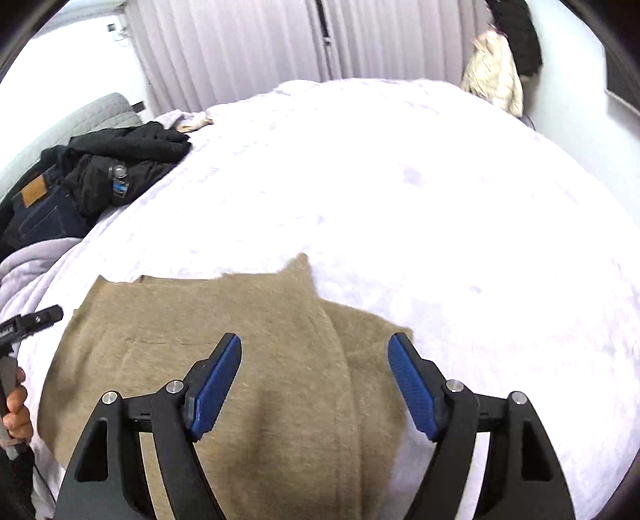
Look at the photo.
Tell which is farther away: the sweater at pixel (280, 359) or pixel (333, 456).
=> sweater at pixel (280, 359)
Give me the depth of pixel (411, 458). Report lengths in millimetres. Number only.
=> 111
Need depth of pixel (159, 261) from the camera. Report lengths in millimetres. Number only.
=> 290
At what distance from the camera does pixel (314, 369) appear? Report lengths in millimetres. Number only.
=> 159
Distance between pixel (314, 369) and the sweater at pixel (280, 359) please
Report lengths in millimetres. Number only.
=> 27
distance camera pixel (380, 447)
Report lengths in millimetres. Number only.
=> 116
